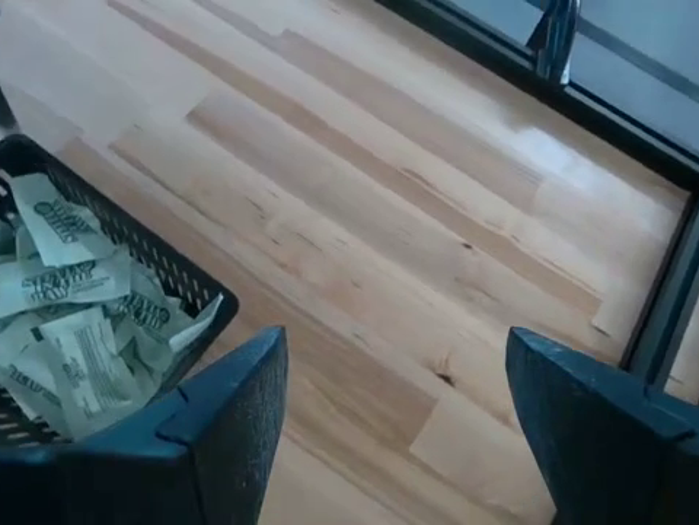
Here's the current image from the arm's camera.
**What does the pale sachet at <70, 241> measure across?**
around 2.6 cm

